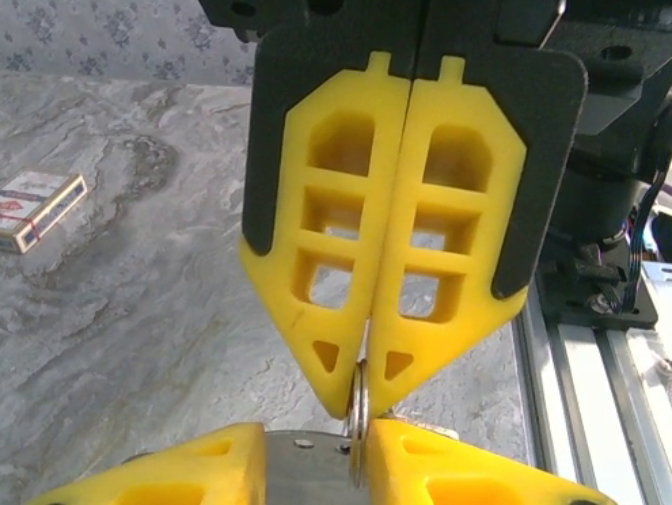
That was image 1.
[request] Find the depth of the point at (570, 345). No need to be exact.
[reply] About 34 cm
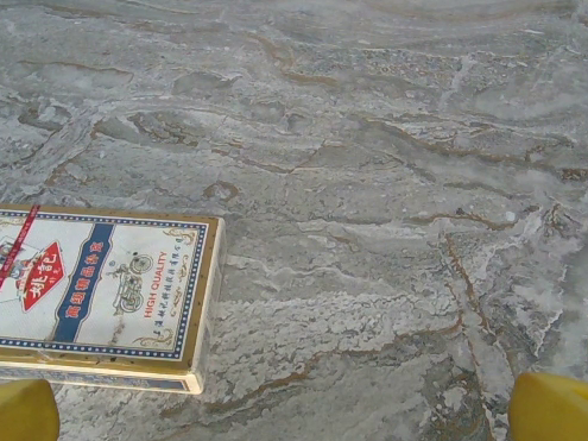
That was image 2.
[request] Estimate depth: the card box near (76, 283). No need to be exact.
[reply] About 15 cm
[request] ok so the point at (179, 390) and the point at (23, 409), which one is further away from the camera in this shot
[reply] The point at (179, 390)
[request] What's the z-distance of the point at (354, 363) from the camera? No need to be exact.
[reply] About 16 cm
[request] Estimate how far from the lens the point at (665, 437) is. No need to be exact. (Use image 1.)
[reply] About 29 cm
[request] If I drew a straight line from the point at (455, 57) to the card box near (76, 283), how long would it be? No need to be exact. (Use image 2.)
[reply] About 23 cm
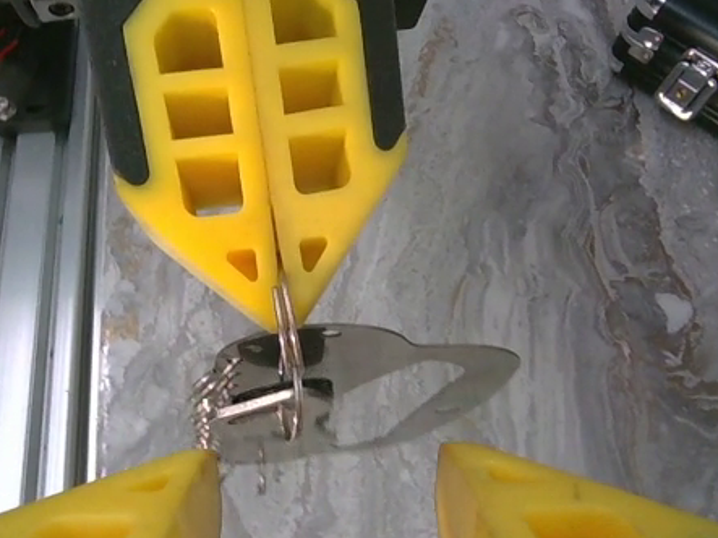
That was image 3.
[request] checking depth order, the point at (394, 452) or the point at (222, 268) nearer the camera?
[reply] The point at (222, 268)
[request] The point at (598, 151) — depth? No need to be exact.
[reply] About 38 cm
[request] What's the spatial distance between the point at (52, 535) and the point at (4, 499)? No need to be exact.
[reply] About 24 cm
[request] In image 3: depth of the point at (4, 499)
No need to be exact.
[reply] About 27 cm
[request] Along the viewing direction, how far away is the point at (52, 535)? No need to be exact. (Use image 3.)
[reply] About 7 cm
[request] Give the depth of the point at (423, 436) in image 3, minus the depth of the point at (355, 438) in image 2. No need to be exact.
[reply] 16 cm
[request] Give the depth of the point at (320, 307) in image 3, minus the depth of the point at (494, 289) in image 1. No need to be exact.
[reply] 23 cm
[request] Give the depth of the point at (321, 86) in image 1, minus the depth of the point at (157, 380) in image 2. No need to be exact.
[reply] -5 cm
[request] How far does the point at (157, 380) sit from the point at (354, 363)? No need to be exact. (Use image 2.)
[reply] About 6 cm
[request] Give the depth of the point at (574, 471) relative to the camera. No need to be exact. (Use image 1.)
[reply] About 28 cm
